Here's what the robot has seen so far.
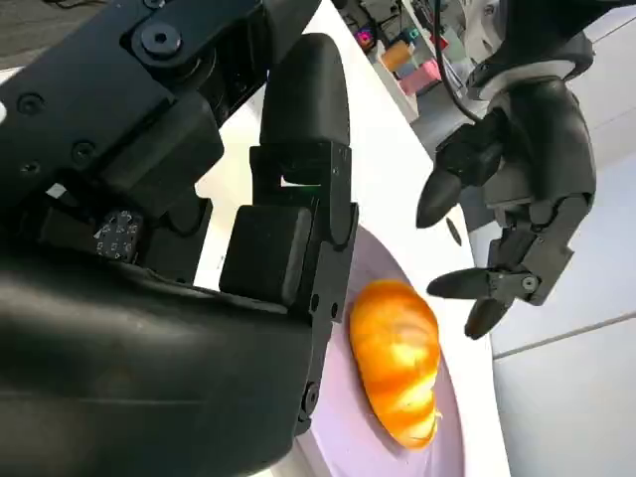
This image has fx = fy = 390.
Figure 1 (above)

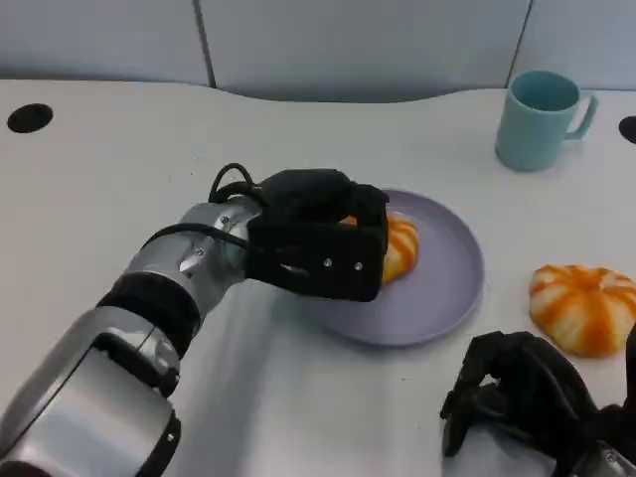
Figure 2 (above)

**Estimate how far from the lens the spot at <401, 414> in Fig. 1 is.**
about 24.5 centimetres

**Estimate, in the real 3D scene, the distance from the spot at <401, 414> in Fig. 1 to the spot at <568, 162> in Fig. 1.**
about 17.5 centimetres

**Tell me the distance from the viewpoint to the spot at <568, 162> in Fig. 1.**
about 19.9 centimetres

